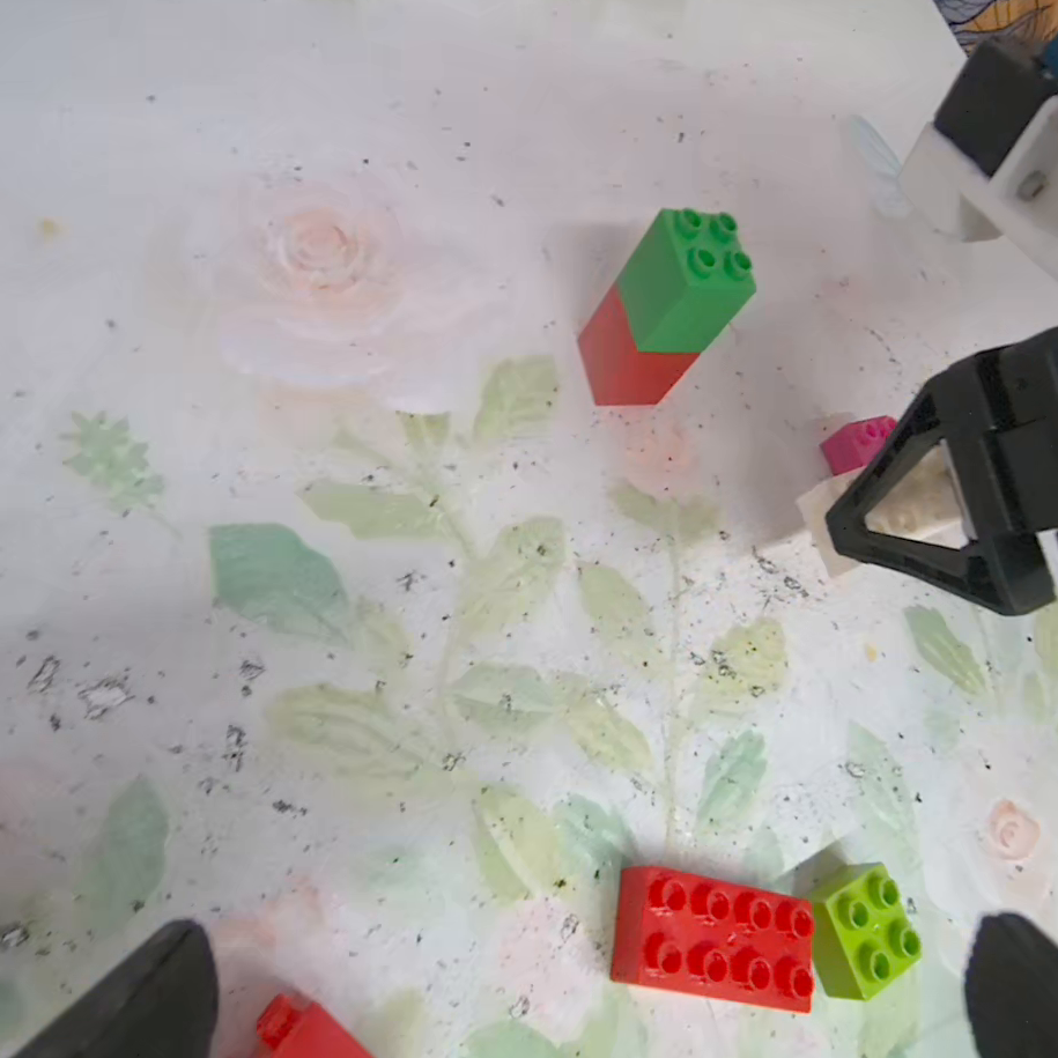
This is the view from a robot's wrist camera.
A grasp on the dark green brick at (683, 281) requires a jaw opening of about 0.053 m.
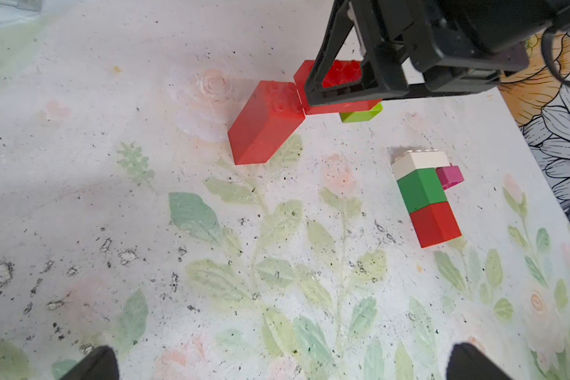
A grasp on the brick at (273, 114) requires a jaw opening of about 0.044 m.
